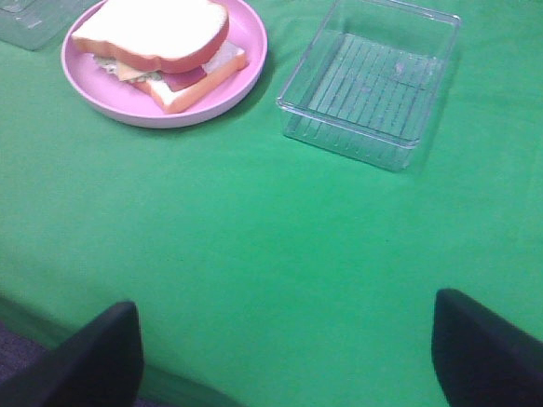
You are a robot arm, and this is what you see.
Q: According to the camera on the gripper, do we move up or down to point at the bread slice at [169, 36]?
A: For the jaws to point directly at the bread slice at [169, 36], the camera frame direction is up.
